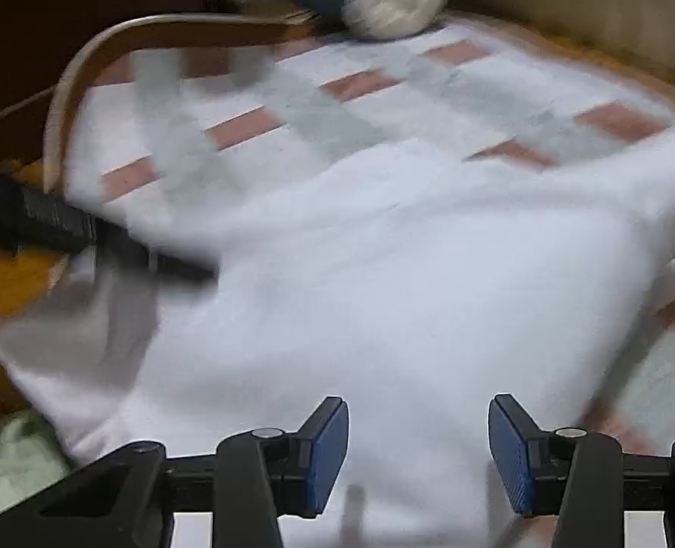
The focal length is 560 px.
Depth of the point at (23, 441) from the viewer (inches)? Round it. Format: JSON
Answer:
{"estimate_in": 11}
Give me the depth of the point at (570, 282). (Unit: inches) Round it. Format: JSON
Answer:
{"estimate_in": 8}
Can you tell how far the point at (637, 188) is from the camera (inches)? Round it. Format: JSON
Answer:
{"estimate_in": 9}
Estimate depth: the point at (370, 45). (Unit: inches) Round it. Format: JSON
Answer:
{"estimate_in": 27}
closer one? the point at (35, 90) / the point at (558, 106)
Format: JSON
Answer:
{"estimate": "point at (558, 106)"}
